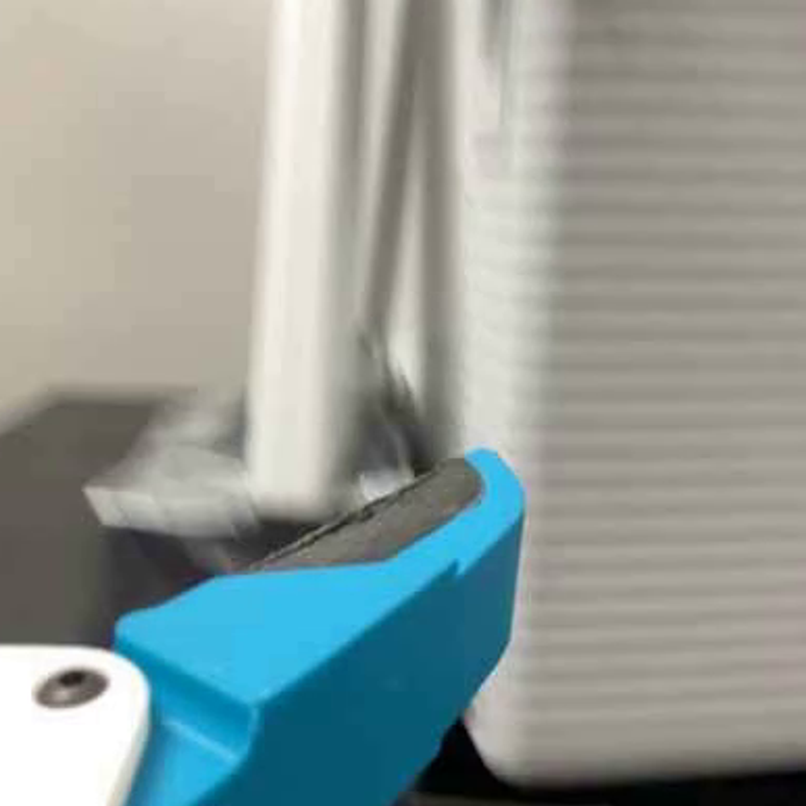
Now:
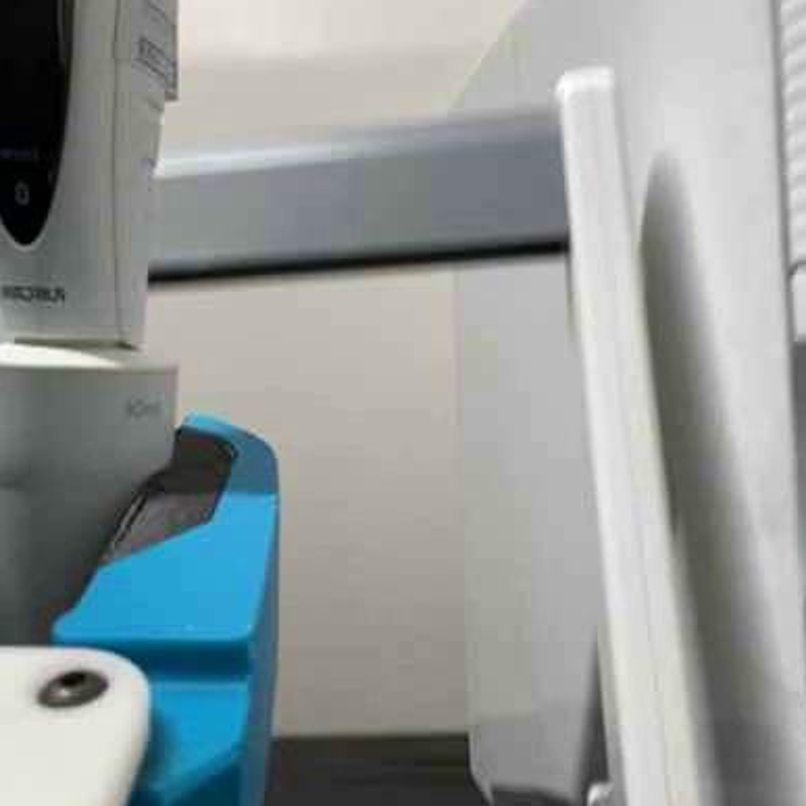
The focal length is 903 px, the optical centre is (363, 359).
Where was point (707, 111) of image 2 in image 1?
out of view
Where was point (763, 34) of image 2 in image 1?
out of view
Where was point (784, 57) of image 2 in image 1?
out of view
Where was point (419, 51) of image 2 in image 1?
out of view
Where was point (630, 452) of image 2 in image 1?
out of view
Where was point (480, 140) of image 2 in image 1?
out of view
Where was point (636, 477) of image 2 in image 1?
out of view
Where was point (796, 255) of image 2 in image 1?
out of view
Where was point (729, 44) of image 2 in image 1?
out of view
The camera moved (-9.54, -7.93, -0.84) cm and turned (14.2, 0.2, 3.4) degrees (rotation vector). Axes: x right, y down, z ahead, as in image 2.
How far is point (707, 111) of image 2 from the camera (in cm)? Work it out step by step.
Same point in image 1: out of view, so can't triangulate
Depth ~ 29.5 cm
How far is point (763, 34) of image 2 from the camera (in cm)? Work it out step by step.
Same point in image 1: out of view, so can't triangulate
Depth ~ 26.4 cm
